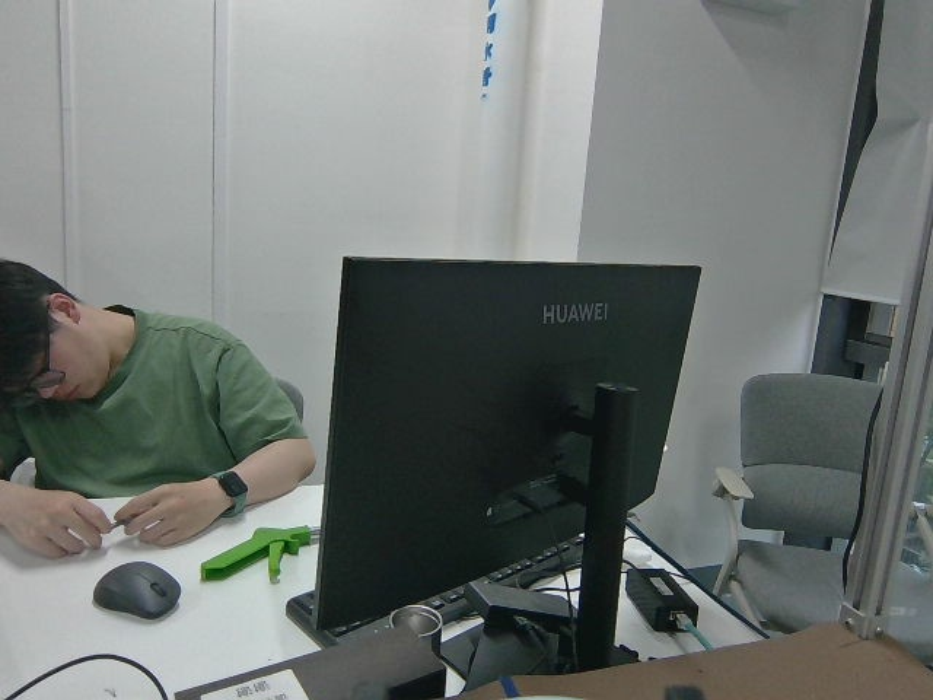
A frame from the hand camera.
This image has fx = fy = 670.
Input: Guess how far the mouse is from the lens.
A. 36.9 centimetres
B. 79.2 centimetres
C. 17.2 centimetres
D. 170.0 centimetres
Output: B
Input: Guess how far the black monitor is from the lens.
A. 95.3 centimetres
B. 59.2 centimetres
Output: B
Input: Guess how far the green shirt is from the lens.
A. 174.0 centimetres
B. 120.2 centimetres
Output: B
